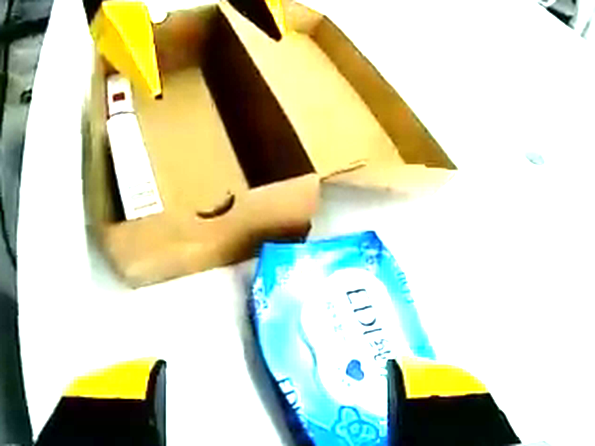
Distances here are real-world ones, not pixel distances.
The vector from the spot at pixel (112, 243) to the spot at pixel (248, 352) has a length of 12.7 cm.
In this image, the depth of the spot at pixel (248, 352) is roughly 28.7 cm.
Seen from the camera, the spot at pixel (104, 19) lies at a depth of 14.2 cm.
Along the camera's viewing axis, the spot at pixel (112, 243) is 24.2 cm out.
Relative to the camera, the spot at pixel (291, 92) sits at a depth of 38.6 cm.
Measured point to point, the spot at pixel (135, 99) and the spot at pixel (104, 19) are 31.1 cm apart.
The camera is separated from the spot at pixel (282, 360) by 24.8 cm.
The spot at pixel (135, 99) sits 42.8 cm from the camera.
